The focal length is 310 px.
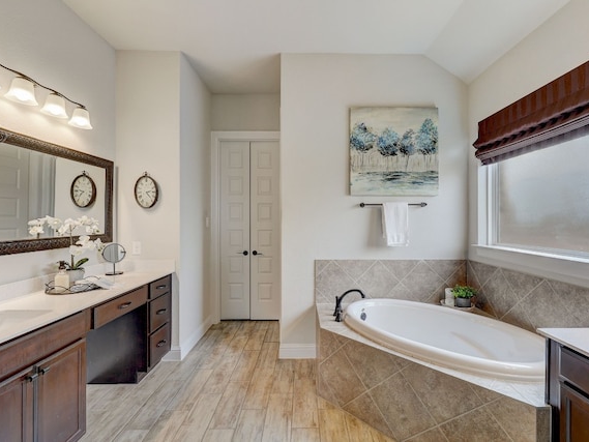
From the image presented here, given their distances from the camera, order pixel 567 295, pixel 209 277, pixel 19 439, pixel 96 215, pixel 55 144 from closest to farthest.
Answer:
pixel 19 439 < pixel 567 295 < pixel 55 144 < pixel 96 215 < pixel 209 277

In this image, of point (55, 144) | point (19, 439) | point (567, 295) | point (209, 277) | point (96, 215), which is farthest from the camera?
point (209, 277)

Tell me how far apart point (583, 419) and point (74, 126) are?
10.9 ft

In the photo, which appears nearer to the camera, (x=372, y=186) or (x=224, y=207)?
(x=372, y=186)

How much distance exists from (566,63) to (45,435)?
3424 mm

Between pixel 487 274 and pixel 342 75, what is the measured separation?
86.1 inches

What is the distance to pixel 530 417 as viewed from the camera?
1.29 m

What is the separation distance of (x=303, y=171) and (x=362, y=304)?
1303 millimetres

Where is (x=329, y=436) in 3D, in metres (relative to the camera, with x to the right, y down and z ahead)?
(0.21, 1.27, 1.84)

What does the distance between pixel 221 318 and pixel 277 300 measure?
744 mm

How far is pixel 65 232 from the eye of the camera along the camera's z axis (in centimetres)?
227

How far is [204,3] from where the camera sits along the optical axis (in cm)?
230

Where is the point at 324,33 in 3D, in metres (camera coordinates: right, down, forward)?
(0.25, -1.57, 2.62)

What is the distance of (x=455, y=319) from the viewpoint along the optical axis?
2.48m

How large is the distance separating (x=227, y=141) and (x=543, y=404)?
3698 mm

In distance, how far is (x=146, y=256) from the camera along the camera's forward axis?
9.56 ft

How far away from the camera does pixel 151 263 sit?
9.53ft

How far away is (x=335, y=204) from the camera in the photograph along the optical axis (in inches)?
115

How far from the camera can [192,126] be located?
3221mm

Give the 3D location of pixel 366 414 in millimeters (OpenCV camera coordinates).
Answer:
(454, 1209, 1945)

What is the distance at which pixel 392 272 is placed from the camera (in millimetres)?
2899

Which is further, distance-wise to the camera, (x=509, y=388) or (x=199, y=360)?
(x=199, y=360)

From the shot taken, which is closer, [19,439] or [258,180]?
[19,439]
